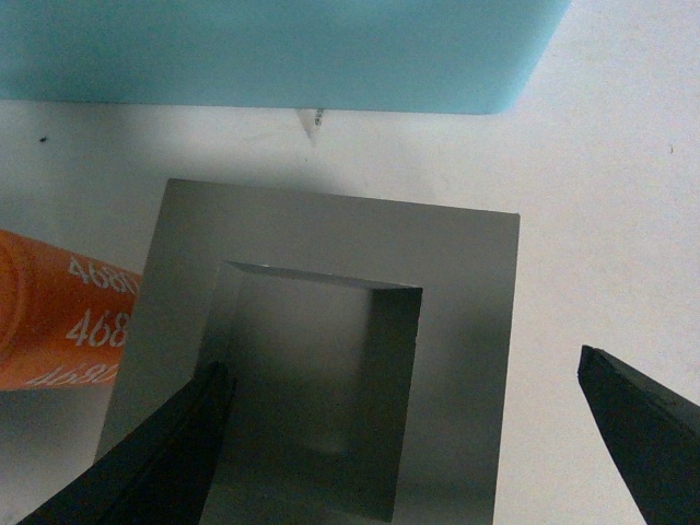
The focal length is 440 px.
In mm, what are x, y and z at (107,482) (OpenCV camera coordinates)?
(-37, 33, 65)

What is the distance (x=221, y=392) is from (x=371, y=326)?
0.125 feet

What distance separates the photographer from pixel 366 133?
7.66 inches

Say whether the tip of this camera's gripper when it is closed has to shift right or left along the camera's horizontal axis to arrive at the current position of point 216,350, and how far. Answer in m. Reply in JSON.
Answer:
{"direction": "left", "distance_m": 0.041}

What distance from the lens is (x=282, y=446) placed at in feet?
0.345

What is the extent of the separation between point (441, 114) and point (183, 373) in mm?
150

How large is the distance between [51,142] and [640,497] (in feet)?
0.887

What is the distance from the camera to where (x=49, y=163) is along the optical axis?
21.6 cm

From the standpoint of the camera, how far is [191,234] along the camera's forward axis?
0.361 feet

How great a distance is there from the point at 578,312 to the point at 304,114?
14.4 cm

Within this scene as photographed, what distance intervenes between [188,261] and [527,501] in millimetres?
143

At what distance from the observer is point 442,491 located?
89 millimetres

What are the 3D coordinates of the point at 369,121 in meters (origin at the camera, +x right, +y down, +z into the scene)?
(0.008, -0.065, 0.195)

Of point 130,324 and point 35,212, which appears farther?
point 35,212

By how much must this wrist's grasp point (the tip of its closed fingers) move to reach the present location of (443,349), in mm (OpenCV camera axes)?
(12, -5, -5)

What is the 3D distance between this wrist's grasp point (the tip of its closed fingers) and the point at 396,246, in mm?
27

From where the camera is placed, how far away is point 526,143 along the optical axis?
0.183 m

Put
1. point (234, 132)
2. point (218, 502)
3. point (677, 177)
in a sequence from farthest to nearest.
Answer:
point (234, 132)
point (677, 177)
point (218, 502)

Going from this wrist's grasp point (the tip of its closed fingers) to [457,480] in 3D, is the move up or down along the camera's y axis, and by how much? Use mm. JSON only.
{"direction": "down", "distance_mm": 21}

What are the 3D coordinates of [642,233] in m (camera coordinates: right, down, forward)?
(0.115, -0.013, 0.169)

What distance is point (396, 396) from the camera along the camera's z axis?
0.102 meters

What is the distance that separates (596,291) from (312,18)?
14.2 cm

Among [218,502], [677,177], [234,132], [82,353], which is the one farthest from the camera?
[234,132]

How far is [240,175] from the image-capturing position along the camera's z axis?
0.654 ft

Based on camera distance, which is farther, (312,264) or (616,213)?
(616,213)

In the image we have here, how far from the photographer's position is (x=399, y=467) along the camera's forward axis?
0.091m
